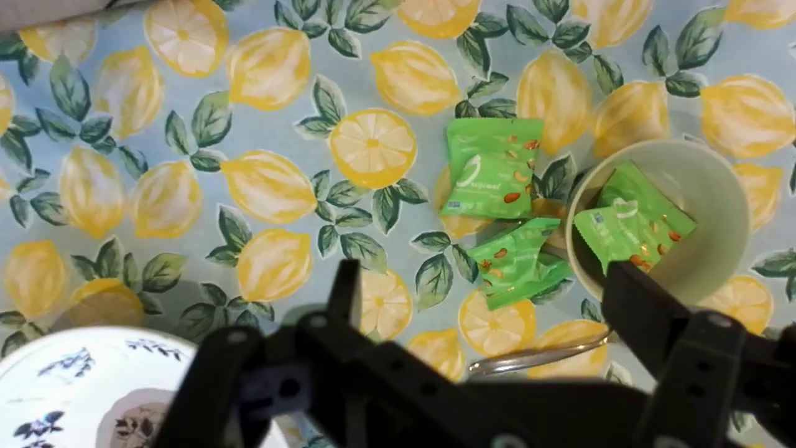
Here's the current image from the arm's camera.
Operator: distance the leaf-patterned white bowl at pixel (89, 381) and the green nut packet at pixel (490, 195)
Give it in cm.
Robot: 44.6 centimetres
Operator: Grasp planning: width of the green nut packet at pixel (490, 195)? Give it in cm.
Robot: 6.9 centimetres
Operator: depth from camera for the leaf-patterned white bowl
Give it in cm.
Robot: 46.9 centimetres
